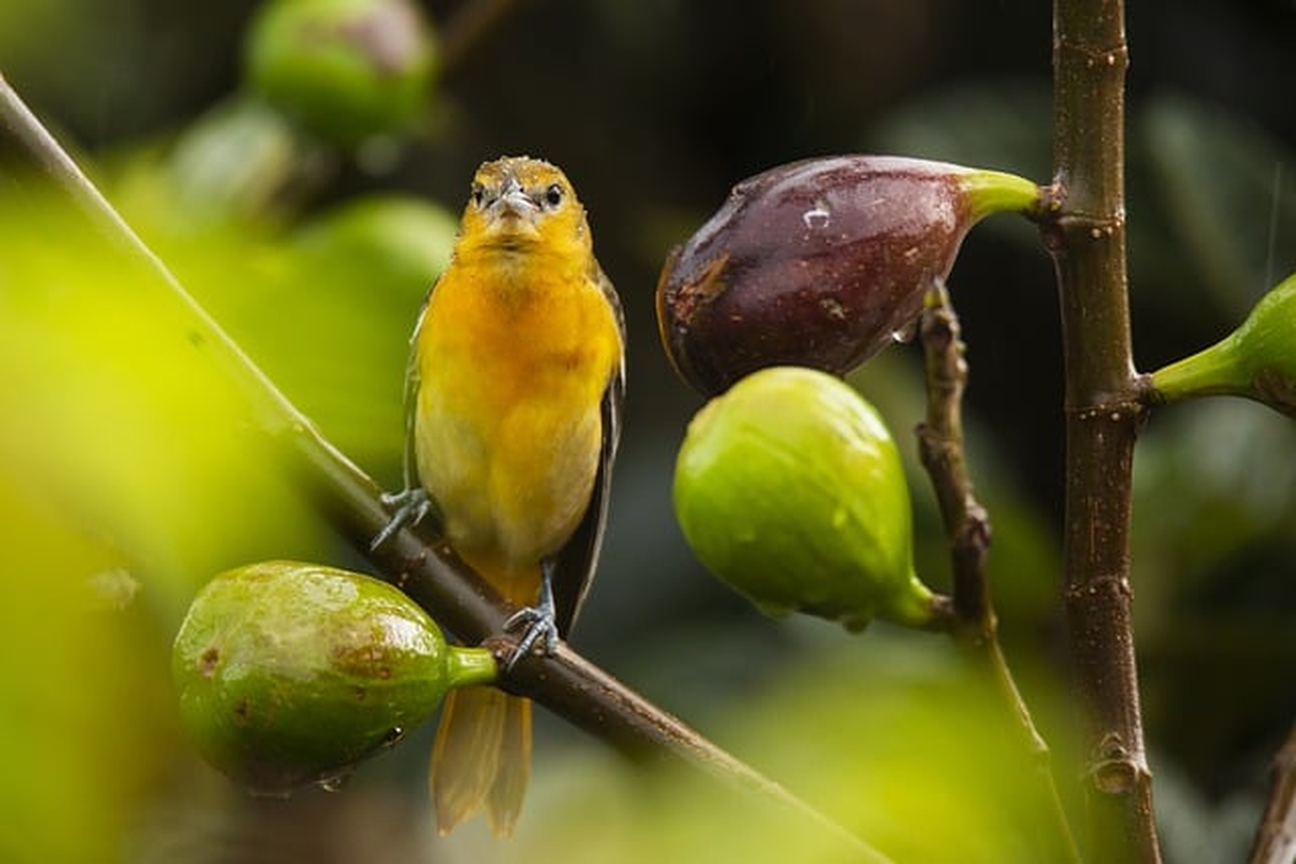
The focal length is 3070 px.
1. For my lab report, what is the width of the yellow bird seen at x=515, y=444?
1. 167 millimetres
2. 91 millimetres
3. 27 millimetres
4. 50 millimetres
4
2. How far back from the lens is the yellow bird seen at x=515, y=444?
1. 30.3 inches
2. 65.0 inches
1
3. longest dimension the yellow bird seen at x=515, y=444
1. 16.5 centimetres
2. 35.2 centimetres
1
